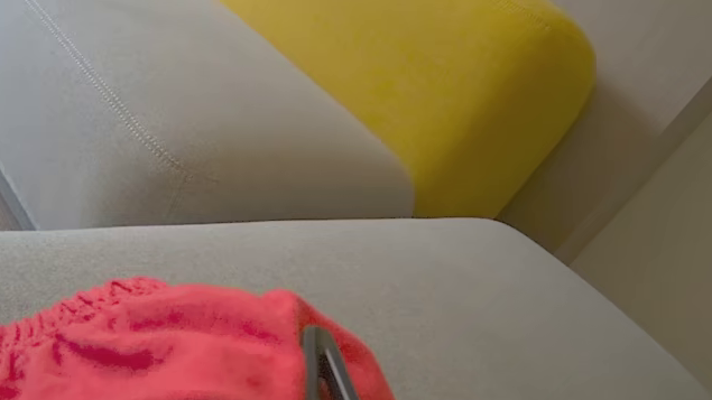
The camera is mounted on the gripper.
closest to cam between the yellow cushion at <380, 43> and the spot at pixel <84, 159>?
It looks like the spot at pixel <84, 159> is nearer.
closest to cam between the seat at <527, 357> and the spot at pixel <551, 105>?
It looks like the seat at <527, 357> is nearer.
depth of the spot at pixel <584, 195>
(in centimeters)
Roughly 109 centimeters from the viewpoint.
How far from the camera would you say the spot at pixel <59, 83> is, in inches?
Approximately 27 inches.
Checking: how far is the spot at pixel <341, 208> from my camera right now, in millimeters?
The depth is 767 millimeters.
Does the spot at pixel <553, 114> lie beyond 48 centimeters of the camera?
Yep
